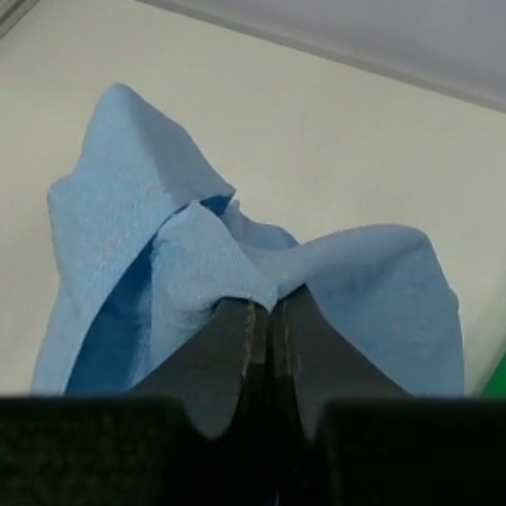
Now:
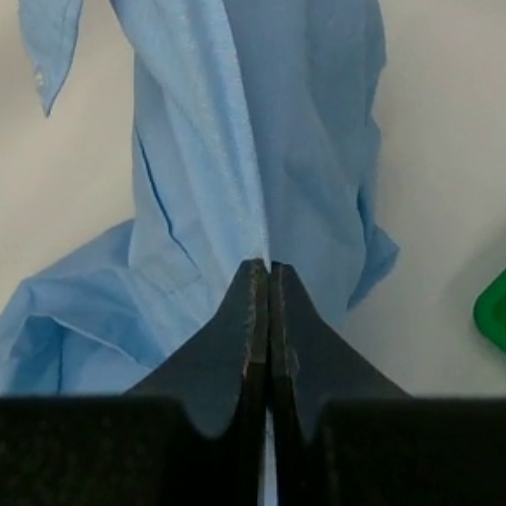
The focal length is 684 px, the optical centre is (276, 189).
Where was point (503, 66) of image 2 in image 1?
hidden
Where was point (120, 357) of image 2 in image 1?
out of view
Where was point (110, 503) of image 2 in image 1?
on the gripper
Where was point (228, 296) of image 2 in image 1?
on the gripper
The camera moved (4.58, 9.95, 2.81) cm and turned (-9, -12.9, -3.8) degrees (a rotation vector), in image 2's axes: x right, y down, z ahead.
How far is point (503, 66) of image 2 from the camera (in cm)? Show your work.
Match in image 1: hidden, so can't triangulate
Depth by eye ≈ 59.5 cm
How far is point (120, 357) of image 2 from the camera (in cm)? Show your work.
Match in image 1: out of view, so can't triangulate
Depth by eye ≈ 50.5 cm
